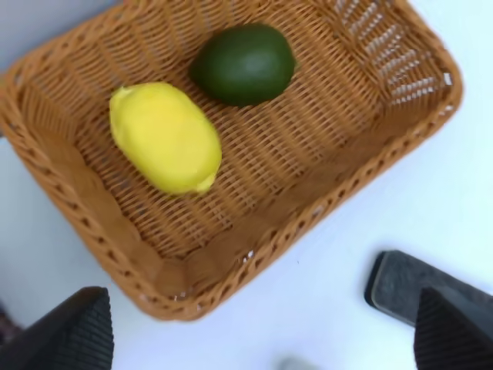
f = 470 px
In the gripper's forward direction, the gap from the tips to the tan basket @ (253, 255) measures 155 millimetres.
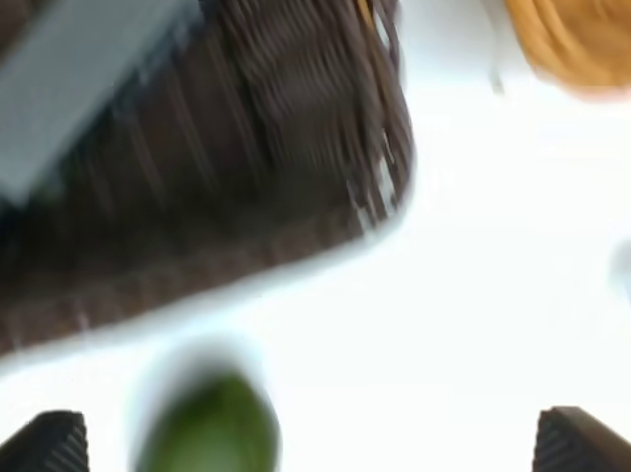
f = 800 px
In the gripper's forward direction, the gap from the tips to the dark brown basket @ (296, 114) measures 192 millimetres.
